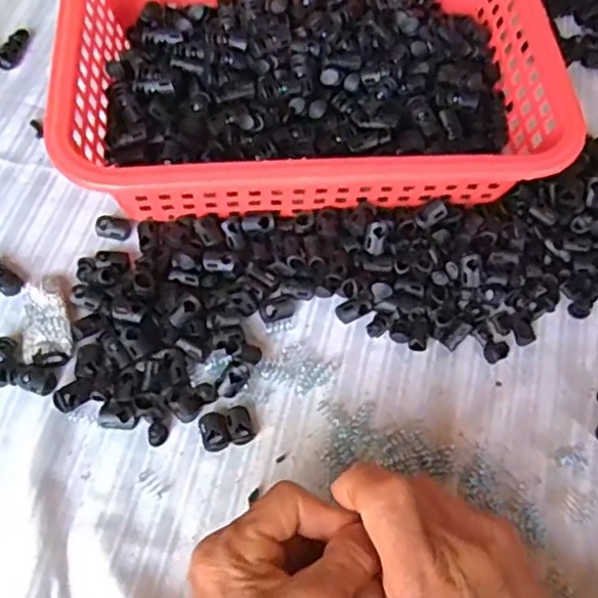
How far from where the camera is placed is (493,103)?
0.431 metres

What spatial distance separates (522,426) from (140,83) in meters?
0.304

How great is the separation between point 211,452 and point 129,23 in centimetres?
30.7

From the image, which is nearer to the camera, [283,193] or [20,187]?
[283,193]

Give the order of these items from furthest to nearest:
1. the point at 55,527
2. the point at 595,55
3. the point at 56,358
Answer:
1. the point at 595,55
2. the point at 56,358
3. the point at 55,527

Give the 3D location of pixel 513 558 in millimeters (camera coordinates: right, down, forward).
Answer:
(86, 104, 266)

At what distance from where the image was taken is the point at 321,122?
41.7cm

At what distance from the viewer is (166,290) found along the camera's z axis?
391 mm

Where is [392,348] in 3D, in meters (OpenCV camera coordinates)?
(0.056, 0.029, 0.393)

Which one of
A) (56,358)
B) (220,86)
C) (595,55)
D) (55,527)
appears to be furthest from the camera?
(595,55)

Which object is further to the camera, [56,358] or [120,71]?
[120,71]

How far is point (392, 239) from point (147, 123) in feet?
0.537

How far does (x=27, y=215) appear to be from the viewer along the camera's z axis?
42.4 centimetres

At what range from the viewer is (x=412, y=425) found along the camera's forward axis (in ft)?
1.217

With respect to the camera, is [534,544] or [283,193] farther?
[283,193]

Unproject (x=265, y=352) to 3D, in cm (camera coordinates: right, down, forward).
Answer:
(-1.9, 3.1, 38.9)

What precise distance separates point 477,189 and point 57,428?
278 millimetres

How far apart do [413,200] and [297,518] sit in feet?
0.686

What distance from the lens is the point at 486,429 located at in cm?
36.9

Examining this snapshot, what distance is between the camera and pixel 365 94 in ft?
1.389

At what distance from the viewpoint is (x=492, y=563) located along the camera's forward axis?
25.6 centimetres

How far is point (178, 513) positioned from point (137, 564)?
31 millimetres

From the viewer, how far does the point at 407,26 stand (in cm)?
44.6
